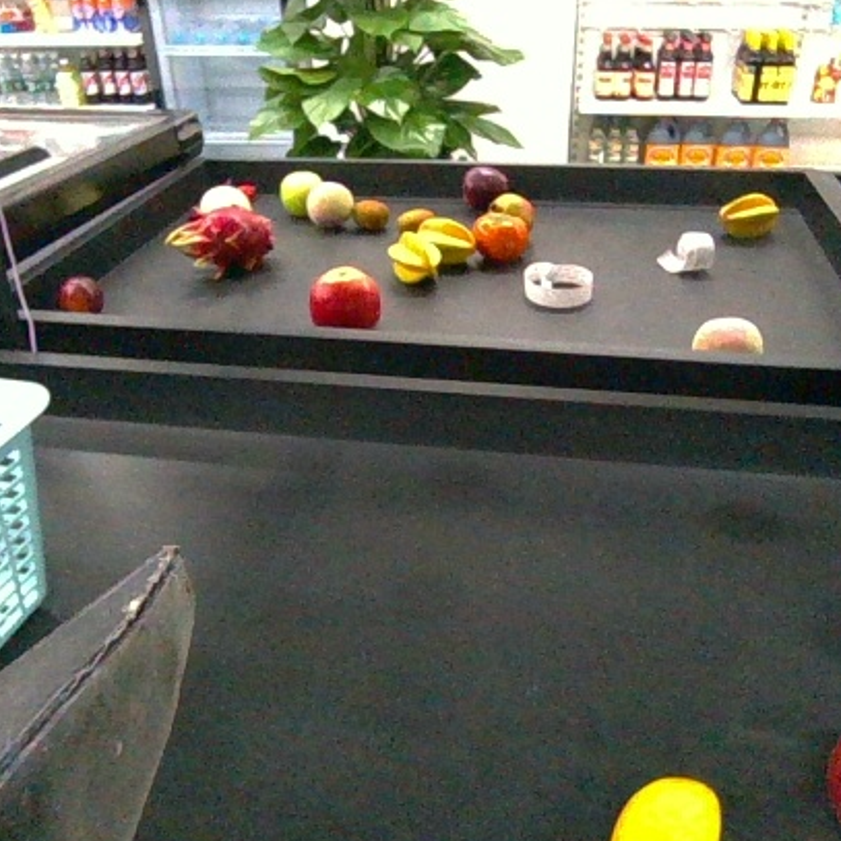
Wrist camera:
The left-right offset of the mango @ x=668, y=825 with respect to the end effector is 11.9 cm right.
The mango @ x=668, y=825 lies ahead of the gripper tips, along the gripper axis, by 20.0 cm.
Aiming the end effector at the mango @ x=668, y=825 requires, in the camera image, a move down.
